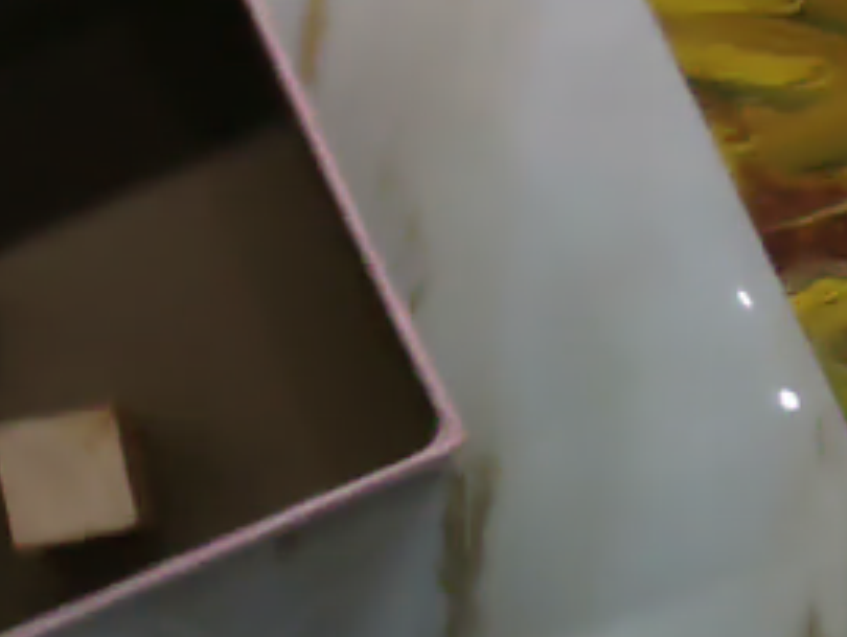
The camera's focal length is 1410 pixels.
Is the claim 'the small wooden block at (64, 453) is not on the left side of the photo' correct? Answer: no
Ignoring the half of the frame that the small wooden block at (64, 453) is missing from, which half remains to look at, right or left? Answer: left
